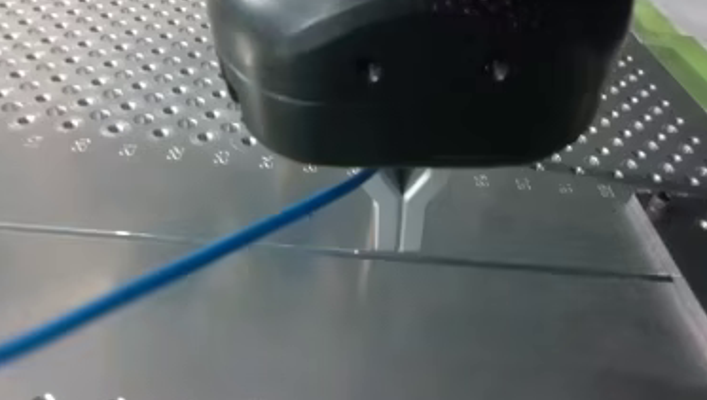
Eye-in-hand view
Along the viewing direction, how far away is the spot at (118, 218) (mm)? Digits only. 220
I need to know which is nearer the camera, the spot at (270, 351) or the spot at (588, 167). spot at (270, 351)
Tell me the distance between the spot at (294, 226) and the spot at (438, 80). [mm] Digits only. 155
